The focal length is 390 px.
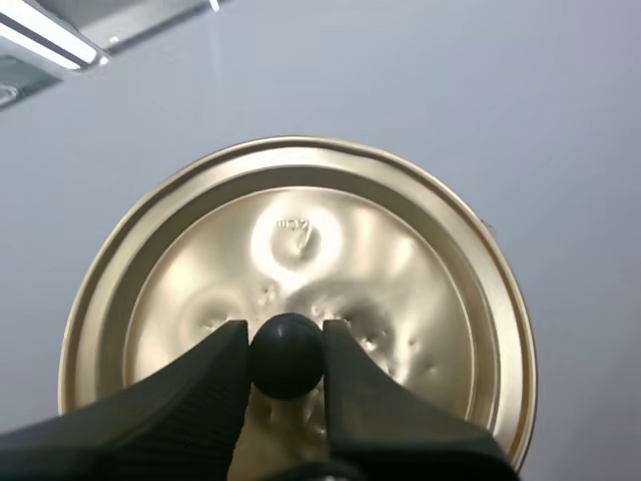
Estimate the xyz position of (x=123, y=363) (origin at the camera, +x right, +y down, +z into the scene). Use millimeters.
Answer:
(-77, 47, 146)

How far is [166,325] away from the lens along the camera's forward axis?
0.15 m

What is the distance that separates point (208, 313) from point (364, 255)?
61 mm

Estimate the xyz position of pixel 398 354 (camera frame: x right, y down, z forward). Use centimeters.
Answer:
(2.5, 4.1, 13.9)

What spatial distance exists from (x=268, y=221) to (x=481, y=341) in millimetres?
88

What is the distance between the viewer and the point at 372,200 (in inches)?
5.83

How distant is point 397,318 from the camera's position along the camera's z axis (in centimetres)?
14.1

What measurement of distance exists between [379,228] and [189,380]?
0.285 ft

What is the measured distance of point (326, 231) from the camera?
14.5cm

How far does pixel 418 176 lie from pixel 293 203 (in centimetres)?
4.7

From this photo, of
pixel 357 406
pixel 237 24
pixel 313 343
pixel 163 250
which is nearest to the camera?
pixel 357 406

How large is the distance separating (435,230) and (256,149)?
0.238 ft

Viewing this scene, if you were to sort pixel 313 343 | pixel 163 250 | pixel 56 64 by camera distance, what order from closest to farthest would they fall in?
pixel 313 343, pixel 163 250, pixel 56 64

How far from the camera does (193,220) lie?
5.92 inches

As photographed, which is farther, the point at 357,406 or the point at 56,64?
the point at 56,64

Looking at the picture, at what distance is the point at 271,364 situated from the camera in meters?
0.12

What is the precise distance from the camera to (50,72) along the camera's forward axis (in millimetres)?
416

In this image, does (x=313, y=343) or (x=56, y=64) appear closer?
(x=313, y=343)

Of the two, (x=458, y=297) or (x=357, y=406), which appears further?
(x=458, y=297)

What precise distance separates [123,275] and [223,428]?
7.3 centimetres

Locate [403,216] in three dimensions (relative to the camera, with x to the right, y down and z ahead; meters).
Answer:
(0.028, -0.008, 0.146)

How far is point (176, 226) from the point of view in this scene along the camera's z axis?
14.8 centimetres

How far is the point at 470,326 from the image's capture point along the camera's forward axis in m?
0.14
